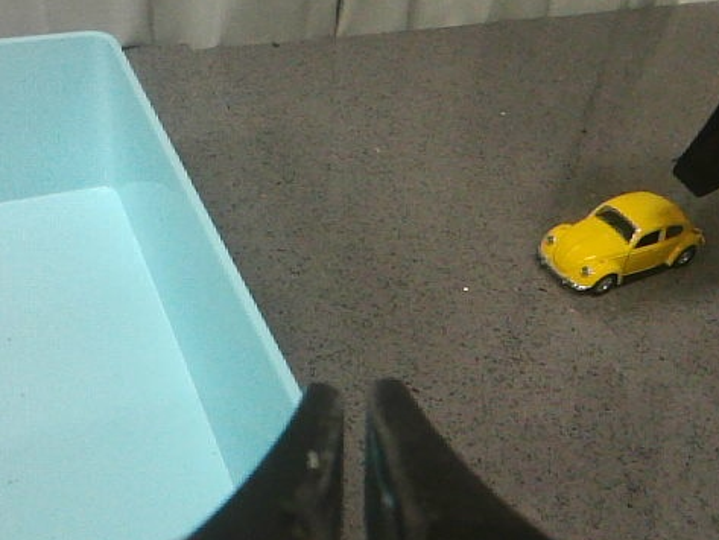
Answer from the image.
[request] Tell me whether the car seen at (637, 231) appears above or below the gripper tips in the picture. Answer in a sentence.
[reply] In the picture, the car seen at (637, 231) is above the gripper tips.
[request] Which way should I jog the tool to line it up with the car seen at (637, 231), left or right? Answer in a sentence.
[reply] To line up with the car seen at (637, 231), the gripper must shift right.
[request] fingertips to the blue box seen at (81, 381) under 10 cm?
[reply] No.
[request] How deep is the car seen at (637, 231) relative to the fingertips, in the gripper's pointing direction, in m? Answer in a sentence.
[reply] The forward offset of the car seen at (637, 231) from the gripper's fingertips along the gripper's pointing direction is 0.330 m.
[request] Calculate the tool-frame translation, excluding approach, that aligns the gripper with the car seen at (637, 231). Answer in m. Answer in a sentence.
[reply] Aligning the claw with the car seen at (637, 231) in the tool frame takes 0.176 m to the right and 0.072 m down.
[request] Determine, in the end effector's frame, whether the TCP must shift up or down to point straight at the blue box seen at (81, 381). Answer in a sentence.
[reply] To aim directly at the blue box seen at (81, 381), the end effector must shift, in its own frame, down.
